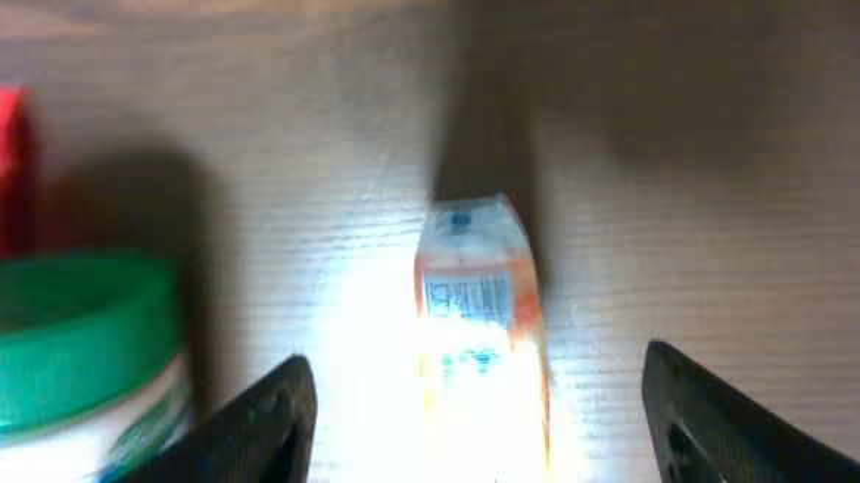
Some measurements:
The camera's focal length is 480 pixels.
### Tell me which way, left or right, the TCP should go for the green-lidded Knorr jar.
Left

### How far forward of the tool tip is the green-lidded Knorr jar, along the tool axis?
~1.8 cm

